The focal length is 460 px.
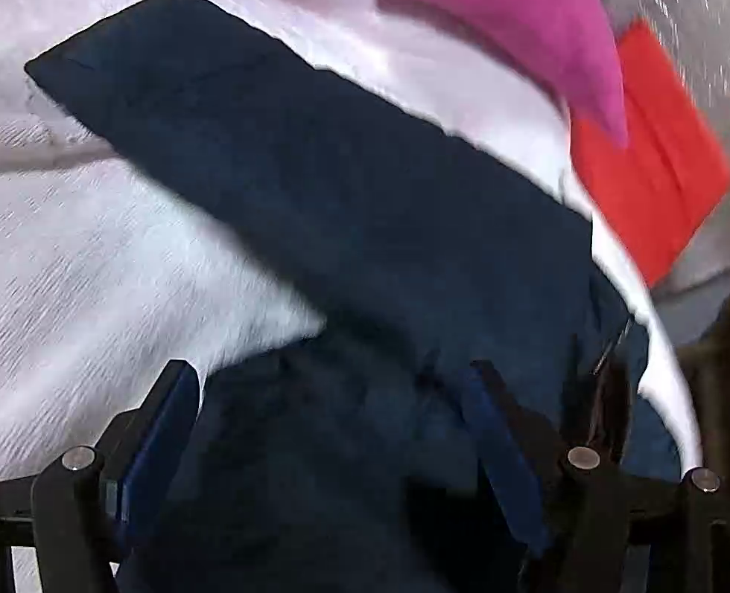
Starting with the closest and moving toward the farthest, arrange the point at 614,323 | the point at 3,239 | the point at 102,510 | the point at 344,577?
the point at 102,510 < the point at 3,239 < the point at 344,577 < the point at 614,323

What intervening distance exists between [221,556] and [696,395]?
129.7 centimetres

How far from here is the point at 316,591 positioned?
135 millimetres

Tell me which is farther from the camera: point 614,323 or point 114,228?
point 614,323

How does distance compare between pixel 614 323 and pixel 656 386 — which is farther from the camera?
pixel 656 386

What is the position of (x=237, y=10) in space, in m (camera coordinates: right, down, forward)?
(-0.084, -0.194, 0.257)

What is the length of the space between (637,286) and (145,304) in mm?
690

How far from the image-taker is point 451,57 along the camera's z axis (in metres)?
0.385

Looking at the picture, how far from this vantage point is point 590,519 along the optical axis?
6.1 cm

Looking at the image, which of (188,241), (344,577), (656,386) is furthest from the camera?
(656,386)

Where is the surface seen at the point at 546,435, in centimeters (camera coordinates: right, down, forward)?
(3.7, 2.9, 8.5)

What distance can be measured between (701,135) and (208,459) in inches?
38.04

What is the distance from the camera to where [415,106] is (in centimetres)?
39.1

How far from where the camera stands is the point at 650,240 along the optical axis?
70.0cm

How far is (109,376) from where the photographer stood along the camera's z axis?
13.2cm

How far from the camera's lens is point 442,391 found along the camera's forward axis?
167 mm

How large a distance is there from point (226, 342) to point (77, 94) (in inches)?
4.67

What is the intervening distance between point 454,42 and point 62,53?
0.349 meters

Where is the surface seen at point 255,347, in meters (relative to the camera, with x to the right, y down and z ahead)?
(-0.042, 0.021, 0.175)

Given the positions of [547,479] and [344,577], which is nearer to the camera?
[547,479]

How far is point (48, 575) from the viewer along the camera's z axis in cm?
4.4

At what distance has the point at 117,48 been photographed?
0.500 feet

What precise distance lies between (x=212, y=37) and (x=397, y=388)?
172 mm
